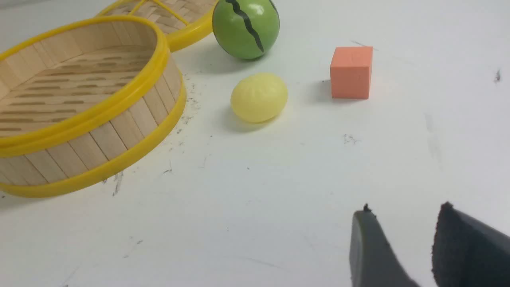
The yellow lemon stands 1.4 inches high.
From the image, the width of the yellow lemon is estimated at 2.0 inches.
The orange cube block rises 1.5 inches from the tabletop.
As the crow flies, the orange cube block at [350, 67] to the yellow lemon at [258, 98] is 3.2 inches.
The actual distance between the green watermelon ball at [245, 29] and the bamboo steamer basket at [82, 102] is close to 7.2 inches.
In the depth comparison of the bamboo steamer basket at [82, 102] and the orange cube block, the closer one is the orange cube block.
